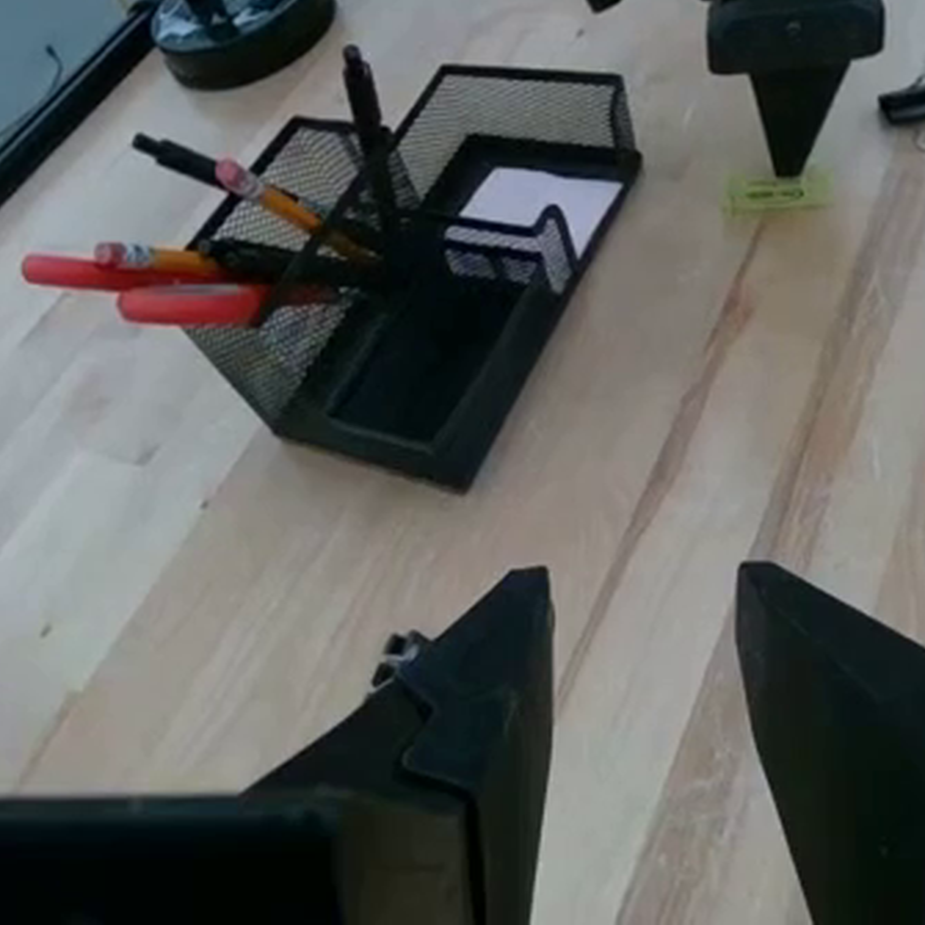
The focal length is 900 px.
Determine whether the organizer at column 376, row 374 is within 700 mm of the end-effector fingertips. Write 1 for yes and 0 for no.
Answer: 1
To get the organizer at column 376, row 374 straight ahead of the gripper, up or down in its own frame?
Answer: down
